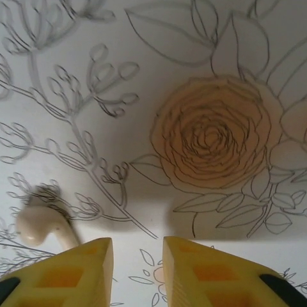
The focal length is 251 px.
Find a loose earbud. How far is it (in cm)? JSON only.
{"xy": [39, 225], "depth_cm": 9.5}
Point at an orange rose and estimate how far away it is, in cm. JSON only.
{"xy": [216, 134], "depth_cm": 7.9}
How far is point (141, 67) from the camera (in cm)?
7.3
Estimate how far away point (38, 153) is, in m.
0.09
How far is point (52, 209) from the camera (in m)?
0.10
